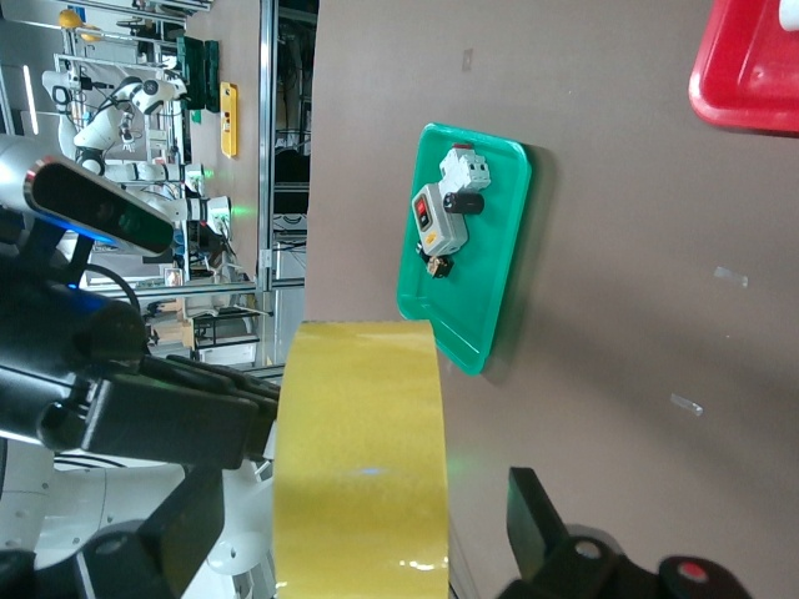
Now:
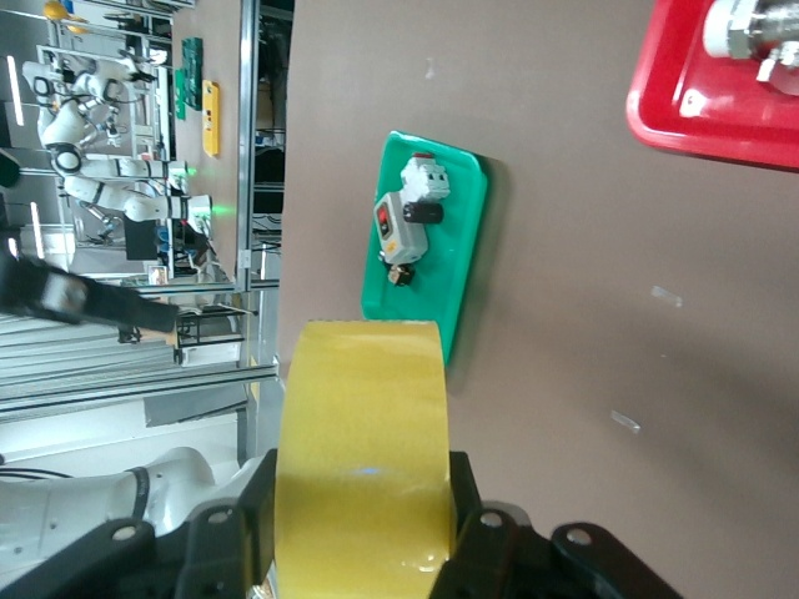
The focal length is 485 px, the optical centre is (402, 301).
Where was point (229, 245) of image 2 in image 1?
[249, 245]
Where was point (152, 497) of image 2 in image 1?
hidden
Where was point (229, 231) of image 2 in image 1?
[249, 232]
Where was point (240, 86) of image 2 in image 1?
[259, 87]
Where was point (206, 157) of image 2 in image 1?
[224, 159]
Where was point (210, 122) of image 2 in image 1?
[228, 124]
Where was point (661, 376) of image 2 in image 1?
[725, 357]
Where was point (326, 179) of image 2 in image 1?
[354, 175]
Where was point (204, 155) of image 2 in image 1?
[222, 157]
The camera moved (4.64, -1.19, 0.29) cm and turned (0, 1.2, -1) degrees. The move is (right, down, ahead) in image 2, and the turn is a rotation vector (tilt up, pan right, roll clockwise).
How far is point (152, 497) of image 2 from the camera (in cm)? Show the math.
Same point in image 1: hidden, so can't triangulate
Depth by eye ~ 70.1 cm
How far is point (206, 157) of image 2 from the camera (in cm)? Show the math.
Same point in image 1: (224, 159)
Lens distortion: small
Corrected for the turn = (224, 159) rotated by (0, -1.2, 1) degrees = (215, 155)
Shift in x = 215 - 206 = 9 px, too small to triangulate
Depth by eye ~ 257.6 cm
